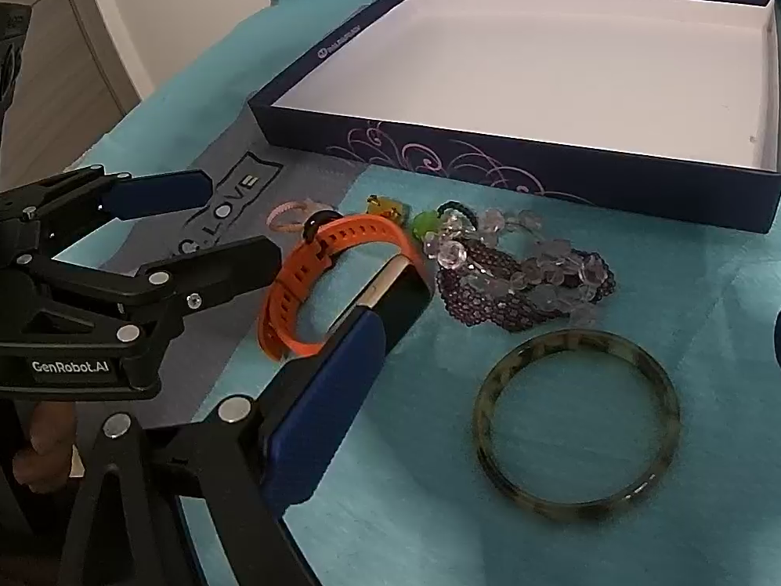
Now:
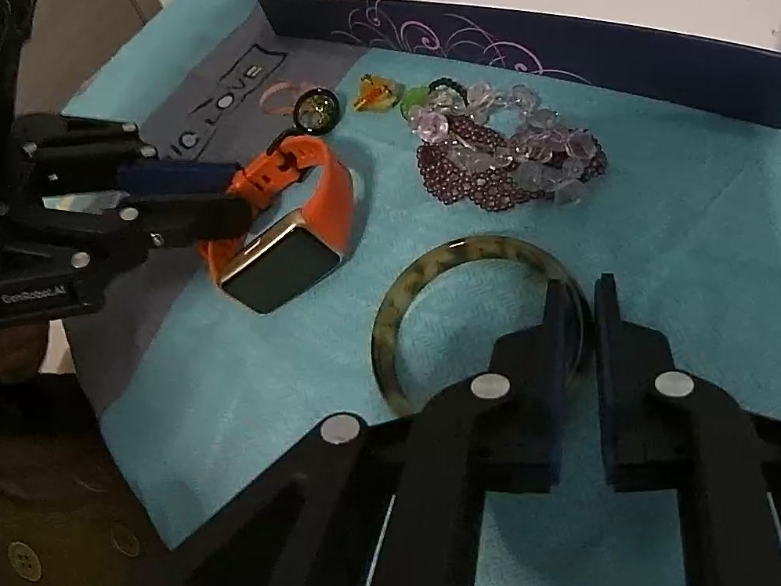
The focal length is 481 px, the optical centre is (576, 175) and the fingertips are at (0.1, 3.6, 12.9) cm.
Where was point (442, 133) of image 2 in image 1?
[461, 261]
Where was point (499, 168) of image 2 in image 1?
[517, 292]
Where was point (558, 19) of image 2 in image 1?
[559, 147]
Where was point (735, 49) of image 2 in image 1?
[724, 171]
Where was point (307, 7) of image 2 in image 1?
[302, 120]
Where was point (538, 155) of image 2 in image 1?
[552, 278]
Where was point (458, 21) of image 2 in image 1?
[461, 146]
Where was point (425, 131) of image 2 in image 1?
[445, 258]
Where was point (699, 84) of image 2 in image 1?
[692, 202]
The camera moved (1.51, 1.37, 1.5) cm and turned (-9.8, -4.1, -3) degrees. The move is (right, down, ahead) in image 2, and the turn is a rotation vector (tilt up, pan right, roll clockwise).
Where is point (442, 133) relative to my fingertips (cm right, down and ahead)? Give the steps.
Match in image 1: (461, 261)
Lens distortion: small
Without the rotation = (461, 261) rotated by (9.8, 4.1, 3) degrees = (496, 172)
Shift in x = 496 − 442 = 54 px
Pixels from centre = 496 − 576 = -80 px
Depth = (focal length × move right − pixels from centre × move ahead) / shift = (481 × 1.51 − (-80) × 1.5) / 54 = (726.31 − (-120)) / 54 = 846.31 / 54 = 15.7 cm
Right of the camera = (x − centre x) × depth / focal length = (442 − 576) × 15.7 / 481 = -4.4 cm
Down from the camera = (y − centre y) × depth / focal length = (133 − 175) × 15.7 / 481 = -1.4 cm
Offset = (right, down, depth) − fingertips = (-4.4, -1.4, 15.7) − (0.1, 3.6, 12.9) = (-4.5, -5.0, 2.8) cm
If I closed now, would that point be between the fingertips? no
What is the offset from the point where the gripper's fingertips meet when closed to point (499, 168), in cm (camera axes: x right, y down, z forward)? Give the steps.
Match in image 1: (517, 292)
Lens distortion: small
Without the rotation = (517, 292) rotated by (9.8, 4.1, 3) degrees = (549, 205)
Shift in x = 549 − 499 = 50 px
Pixels from centre = 549 − 576 = -27 px
Depth = (focal length × move right − pixels from centre × move ahead) / shift = (481 × 1.51 − (-27) × 1.5) / 50 = (726.31 − (-40.5)) / 50 = 766.81 / 50 = 15.3 cm
Right of the camera = (x − centre x) × depth / focal length = (499 − 576) × 15.3 / 481 = -2.4 cm
Down from the camera = (y − centre y) × depth / focal length = (168 − 175) × 15.3 / 481 = -0.2 cm
Offset = (right, down, depth) − fingertips = (-2.4, -0.2, 15.3) − (0.1, 3.6, 12.9) = (-2.5, -3.8, 2.4) cm
If I closed now, would that point be between the fingertips? no
